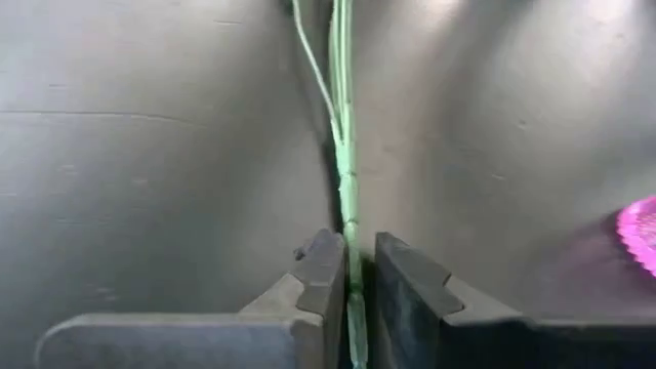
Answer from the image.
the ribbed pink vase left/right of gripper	right
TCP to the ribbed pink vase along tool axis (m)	0.024
